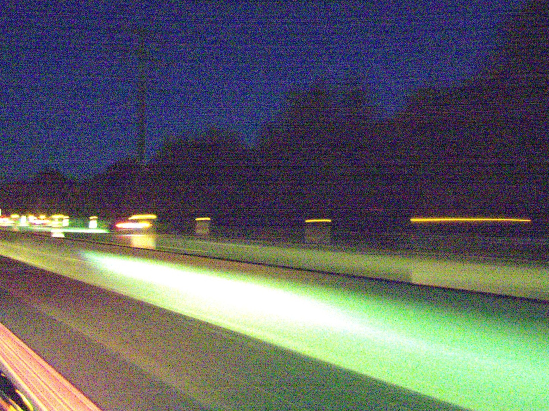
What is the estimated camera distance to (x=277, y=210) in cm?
3324

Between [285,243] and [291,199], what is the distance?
34.6 feet

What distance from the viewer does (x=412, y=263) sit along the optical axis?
38.4ft

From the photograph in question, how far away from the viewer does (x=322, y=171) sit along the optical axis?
105 ft

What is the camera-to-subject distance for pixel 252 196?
1442 inches

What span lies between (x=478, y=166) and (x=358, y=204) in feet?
28.4

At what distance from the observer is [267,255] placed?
534 inches

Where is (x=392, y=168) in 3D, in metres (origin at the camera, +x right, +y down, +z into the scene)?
(9.26, -2.84, 27.35)

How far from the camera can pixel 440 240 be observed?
19530 mm

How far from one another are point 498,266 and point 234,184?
31.6 meters

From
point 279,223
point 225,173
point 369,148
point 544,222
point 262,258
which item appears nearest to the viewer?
point 262,258

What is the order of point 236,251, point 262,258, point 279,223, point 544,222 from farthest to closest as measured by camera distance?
point 279,223
point 544,222
point 236,251
point 262,258

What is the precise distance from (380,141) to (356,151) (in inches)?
114

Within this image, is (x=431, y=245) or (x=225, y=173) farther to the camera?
(x=225, y=173)

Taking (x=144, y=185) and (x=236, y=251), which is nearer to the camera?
(x=236, y=251)

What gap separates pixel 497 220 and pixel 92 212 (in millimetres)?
64562

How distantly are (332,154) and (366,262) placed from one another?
23.8 metres

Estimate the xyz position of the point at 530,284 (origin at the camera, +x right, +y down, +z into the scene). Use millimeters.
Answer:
(5680, 1702, 7704)

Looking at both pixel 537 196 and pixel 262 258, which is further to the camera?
pixel 537 196

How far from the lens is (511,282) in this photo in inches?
317

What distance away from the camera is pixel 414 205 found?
26.8m

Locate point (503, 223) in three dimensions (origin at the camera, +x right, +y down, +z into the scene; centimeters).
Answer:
(1329, 101, 2022)

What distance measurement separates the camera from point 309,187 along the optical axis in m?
31.8
